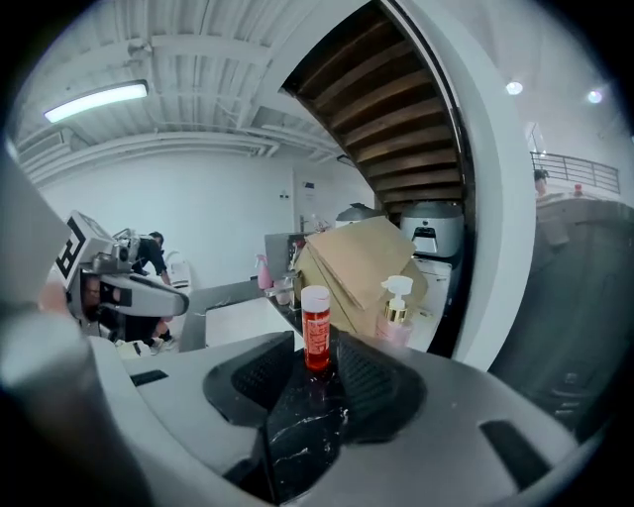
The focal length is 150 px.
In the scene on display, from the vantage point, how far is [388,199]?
2337 millimetres

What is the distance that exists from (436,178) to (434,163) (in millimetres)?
273

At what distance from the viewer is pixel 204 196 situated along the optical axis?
186.0 cm

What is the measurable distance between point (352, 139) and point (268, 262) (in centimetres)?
178.2

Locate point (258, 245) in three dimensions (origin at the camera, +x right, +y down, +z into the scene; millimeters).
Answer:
(-1063, -170, 2503)

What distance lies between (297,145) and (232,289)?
8.615 ft

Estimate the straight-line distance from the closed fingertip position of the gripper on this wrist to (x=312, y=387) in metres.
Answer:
0.295

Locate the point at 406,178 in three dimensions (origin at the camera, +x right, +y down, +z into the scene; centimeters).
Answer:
(125.2, -108.5, 181.0)

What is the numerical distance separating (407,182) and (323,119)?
4.611 ft

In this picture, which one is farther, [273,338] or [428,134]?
[428,134]

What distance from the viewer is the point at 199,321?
18.83 inches

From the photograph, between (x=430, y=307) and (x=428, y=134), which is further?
(x=428, y=134)

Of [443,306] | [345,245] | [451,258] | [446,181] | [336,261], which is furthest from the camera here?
[446,181]

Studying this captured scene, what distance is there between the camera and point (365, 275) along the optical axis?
0.421 metres

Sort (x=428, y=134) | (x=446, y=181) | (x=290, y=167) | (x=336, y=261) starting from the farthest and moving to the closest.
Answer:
(x=290, y=167)
(x=446, y=181)
(x=428, y=134)
(x=336, y=261)

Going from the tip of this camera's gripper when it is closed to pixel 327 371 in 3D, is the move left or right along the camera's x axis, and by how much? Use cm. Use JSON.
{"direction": "right", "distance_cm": 2.8}

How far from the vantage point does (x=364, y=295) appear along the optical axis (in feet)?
1.249

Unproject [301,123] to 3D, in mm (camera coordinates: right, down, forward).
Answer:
(-270, -2083, 1900)

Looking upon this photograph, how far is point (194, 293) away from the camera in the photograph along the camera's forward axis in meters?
0.718

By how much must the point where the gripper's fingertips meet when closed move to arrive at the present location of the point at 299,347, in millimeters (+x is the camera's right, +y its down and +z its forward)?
(-52, 235, 313)

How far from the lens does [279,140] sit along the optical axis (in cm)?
208.5

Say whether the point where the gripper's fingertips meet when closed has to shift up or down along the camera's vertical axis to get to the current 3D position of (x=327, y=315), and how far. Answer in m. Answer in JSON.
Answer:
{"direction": "down", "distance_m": 0.070}

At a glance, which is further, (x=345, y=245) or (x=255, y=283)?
(x=255, y=283)

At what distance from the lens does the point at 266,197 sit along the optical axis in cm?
250.4

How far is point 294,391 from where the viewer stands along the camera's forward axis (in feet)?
0.847

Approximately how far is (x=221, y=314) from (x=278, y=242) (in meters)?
0.649

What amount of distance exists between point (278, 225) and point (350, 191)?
226.8 centimetres
